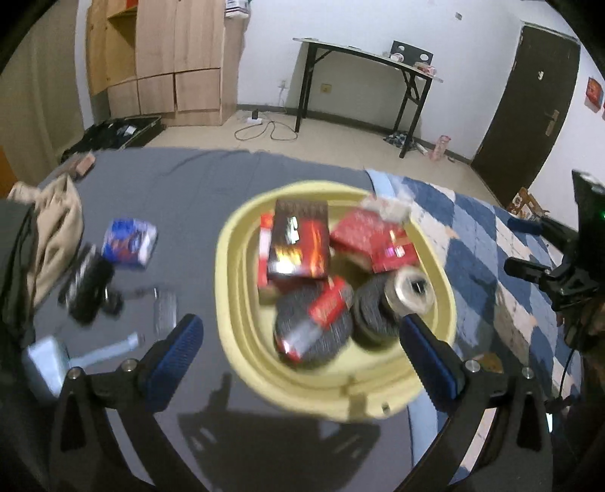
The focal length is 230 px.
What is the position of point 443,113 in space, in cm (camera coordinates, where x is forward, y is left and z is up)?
(159.7, -140.4, 133.6)

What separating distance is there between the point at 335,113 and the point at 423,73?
0.938 meters

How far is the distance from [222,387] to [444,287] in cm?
26.8

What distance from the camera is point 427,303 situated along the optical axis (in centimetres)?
17.4

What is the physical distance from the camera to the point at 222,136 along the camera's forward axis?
138.6cm

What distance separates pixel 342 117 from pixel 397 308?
2063mm

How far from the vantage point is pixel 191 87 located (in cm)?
121.4

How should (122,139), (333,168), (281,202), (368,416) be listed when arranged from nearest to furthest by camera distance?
(368,416), (281,202), (333,168), (122,139)

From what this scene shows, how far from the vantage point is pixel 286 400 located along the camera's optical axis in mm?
159

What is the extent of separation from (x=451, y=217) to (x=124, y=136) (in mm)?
1776

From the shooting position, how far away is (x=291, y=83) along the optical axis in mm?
1584

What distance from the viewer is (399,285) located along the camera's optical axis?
0.181 m

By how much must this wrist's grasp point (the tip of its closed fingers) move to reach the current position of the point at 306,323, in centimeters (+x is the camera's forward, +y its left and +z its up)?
(4.8, -0.7, -2.2)

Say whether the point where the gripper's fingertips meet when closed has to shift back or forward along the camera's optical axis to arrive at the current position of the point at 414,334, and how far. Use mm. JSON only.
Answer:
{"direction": "back", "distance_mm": 39}

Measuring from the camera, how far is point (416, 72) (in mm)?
1018

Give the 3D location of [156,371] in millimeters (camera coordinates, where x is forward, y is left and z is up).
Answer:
(64, 51, -43)

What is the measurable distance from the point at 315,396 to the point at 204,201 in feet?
0.899

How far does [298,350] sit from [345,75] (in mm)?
2087

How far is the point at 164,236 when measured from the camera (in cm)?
25.8

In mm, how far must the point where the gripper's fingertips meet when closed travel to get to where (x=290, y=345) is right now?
54

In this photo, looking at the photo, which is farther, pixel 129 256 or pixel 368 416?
pixel 129 256

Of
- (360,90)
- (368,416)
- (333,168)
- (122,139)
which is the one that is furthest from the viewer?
(360,90)

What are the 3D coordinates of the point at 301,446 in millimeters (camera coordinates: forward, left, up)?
(160, -3, -182)

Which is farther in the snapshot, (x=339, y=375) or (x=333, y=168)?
(x=333, y=168)

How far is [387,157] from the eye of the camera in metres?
1.559

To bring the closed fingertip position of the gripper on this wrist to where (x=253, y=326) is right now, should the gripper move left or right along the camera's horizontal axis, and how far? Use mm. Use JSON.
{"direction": "left", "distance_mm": 40}
